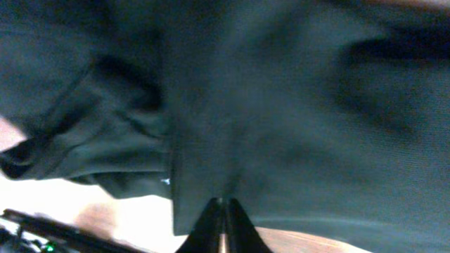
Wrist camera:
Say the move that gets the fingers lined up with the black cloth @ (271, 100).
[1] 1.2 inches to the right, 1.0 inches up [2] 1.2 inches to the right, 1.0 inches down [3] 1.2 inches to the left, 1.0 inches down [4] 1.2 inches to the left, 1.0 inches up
[1]
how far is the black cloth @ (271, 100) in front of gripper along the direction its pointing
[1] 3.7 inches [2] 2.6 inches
[2]
